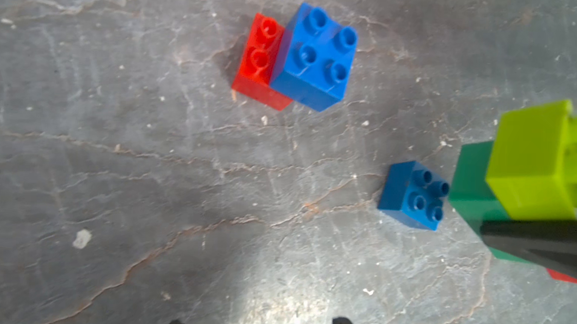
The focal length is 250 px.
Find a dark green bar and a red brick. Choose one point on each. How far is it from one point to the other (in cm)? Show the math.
Dark green bar: pixel (471, 192), depth ≈ 12.3 cm
Red brick: pixel (258, 58), depth ≈ 12.3 cm
Gap in the image plane ≈ 12.0 cm
Depth gap = 12.3 − 12.3 = 0.0 cm
Total distance = √(gap in the image plane² + depth gap²) = √(12.0² + 0.0²) = 12.0 cm
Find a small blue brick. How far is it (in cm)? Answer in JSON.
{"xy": [412, 195], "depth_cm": 15.5}
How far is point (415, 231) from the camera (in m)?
0.18
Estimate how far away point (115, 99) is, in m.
0.12
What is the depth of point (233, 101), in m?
0.14
